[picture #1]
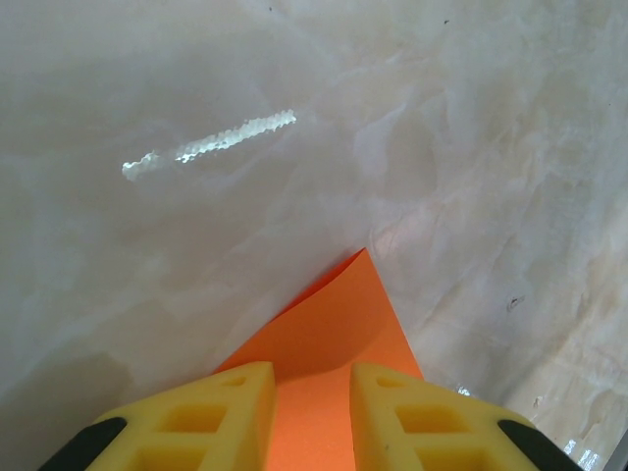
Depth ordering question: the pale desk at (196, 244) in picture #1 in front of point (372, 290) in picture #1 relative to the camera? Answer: yes
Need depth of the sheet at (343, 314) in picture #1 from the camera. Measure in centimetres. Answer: about 10.3 centimeters
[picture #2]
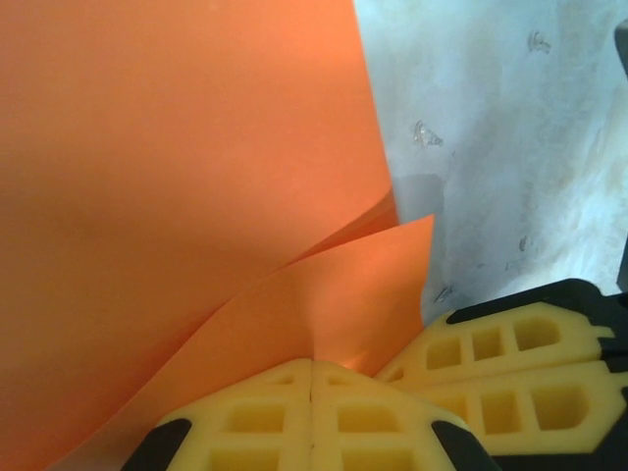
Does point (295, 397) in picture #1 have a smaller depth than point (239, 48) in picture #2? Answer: no
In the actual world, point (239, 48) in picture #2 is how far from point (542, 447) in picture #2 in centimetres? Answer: about 8.3 centimeters
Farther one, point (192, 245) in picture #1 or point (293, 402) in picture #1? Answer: point (293, 402) in picture #1
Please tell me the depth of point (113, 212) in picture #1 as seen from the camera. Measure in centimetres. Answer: about 6.8 centimeters
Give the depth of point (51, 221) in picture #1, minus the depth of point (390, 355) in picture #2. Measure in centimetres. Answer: -4.5 centimeters
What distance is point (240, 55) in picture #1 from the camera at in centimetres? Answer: about 7.6 centimeters
